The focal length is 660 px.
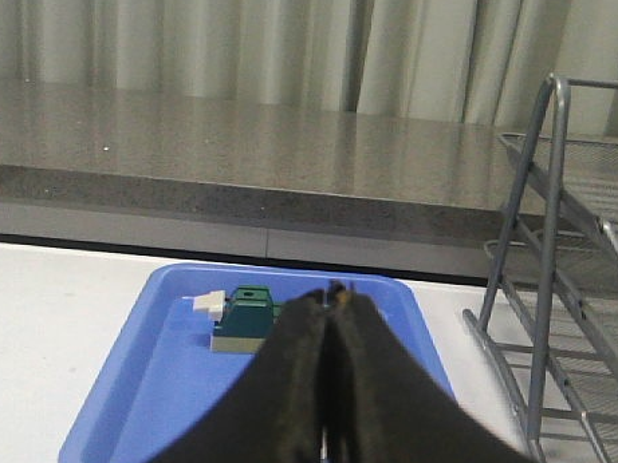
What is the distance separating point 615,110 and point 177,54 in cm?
87.5

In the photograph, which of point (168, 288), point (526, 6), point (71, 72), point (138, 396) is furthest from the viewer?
point (71, 72)

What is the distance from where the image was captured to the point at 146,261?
74.9 centimetres

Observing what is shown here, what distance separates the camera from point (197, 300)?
1.934ft

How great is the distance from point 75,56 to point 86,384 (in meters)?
0.945

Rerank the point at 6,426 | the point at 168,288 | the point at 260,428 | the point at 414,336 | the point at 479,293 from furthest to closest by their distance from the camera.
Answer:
the point at 479,293
the point at 168,288
the point at 414,336
the point at 6,426
the point at 260,428

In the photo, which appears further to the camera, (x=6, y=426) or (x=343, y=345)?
(x=6, y=426)

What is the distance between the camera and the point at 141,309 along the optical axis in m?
0.583

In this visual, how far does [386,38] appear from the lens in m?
1.253

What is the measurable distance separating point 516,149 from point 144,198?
0.410 metres

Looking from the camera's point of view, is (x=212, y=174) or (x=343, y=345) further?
(x=212, y=174)

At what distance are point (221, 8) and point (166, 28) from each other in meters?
0.127

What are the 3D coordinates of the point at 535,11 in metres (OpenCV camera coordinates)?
(0.423, -0.411, 1.199)

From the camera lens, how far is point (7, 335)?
58.8 centimetres

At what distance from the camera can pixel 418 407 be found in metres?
0.080

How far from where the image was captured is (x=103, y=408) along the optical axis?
18.07 inches

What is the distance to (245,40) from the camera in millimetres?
1284

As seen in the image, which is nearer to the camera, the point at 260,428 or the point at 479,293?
the point at 260,428

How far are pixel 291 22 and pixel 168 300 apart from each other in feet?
2.546

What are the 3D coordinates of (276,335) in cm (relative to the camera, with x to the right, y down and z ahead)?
(-0.5, 1.7, 10.6)

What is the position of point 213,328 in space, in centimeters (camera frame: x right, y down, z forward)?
(-8.2, 8.3, 57.6)

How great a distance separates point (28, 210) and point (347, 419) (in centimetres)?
74.7

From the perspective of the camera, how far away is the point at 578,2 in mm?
1233
